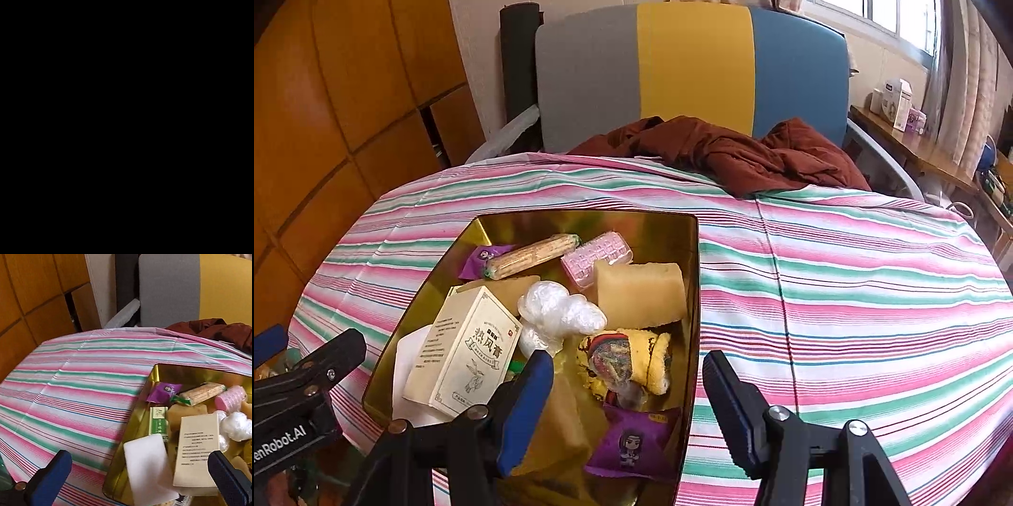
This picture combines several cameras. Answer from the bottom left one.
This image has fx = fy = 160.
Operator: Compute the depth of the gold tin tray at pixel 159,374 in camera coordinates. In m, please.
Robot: 0.350m or so.
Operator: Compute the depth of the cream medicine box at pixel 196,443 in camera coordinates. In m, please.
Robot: 0.162m or so.
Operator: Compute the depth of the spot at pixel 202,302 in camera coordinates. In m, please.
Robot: 0.814m or so.
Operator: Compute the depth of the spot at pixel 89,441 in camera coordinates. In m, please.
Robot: 0.287m or so.
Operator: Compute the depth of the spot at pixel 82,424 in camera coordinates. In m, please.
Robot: 0.321m or so.
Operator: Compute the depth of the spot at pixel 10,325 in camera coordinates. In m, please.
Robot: 0.645m or so.
